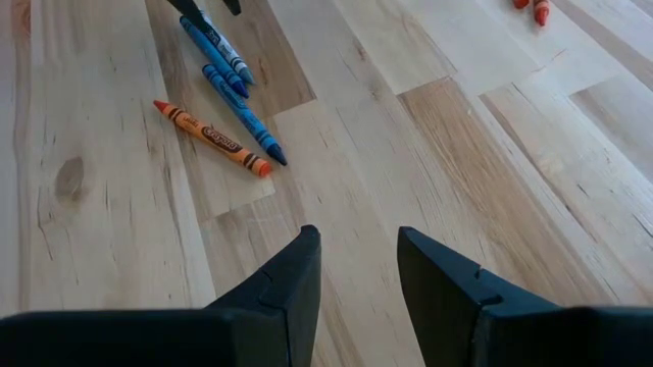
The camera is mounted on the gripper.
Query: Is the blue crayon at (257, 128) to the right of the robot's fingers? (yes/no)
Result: no
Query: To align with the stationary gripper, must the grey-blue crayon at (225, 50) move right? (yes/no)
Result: yes
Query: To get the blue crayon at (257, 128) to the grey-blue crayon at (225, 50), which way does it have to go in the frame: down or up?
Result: up
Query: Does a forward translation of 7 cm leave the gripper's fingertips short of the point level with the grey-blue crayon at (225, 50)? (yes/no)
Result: yes
